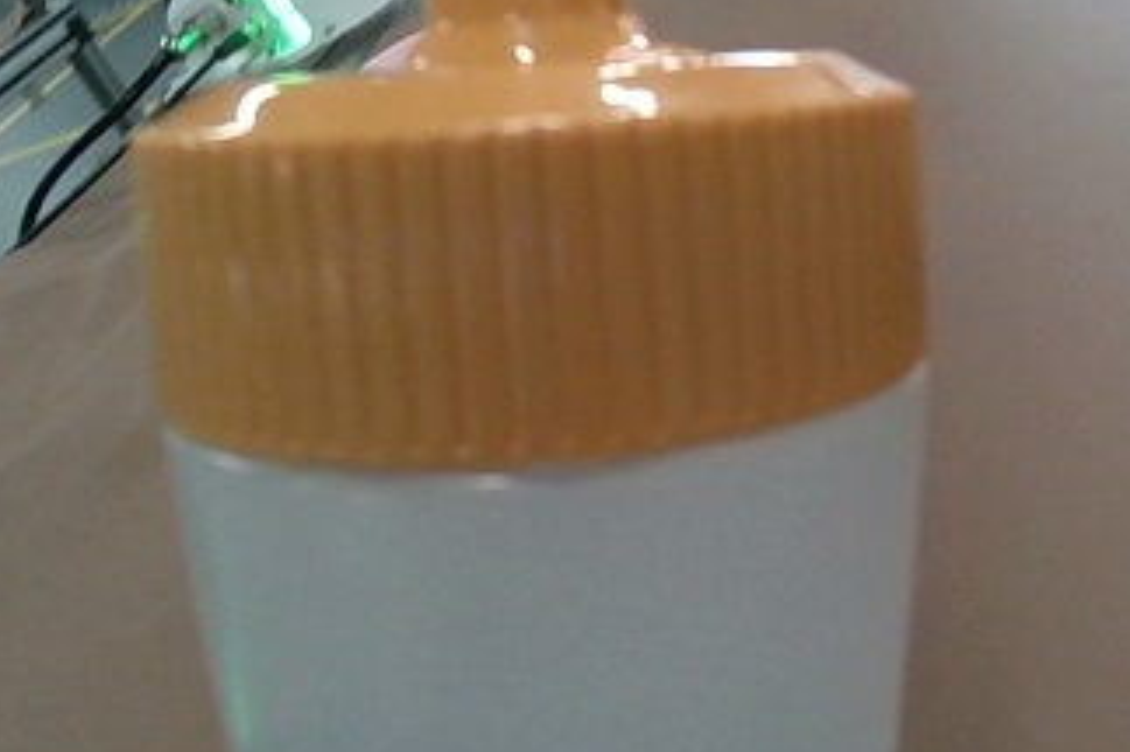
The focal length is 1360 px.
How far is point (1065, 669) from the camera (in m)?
0.36
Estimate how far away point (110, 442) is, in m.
0.68
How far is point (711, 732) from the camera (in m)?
0.07
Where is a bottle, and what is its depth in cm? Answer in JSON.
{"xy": [540, 330], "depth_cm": 6.5}
